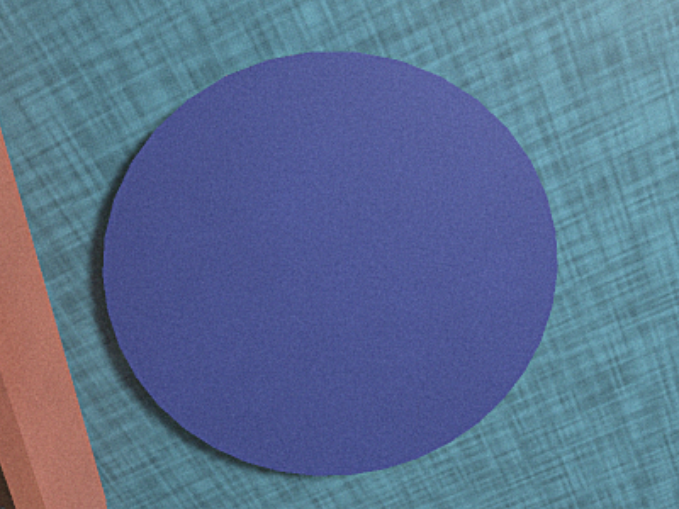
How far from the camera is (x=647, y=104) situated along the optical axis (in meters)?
0.136

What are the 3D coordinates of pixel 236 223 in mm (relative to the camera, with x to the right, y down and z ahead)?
(-22, -7, 137)

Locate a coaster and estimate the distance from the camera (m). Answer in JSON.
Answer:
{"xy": [330, 263], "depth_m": 0.141}

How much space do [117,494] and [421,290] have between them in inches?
3.83

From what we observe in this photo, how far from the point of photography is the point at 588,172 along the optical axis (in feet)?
0.462

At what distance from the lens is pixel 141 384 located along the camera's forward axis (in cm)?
15.3

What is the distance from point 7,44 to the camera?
0.415 ft

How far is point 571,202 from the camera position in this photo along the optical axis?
143 mm

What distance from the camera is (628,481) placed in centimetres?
16.9

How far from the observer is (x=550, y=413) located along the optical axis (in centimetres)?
16.1

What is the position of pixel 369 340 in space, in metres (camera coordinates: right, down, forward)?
(0.007, 0.020, 0.147)

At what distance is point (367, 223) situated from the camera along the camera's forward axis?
0.453 feet

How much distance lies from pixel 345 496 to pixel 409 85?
0.107 meters

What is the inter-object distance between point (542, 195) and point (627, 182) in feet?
0.069
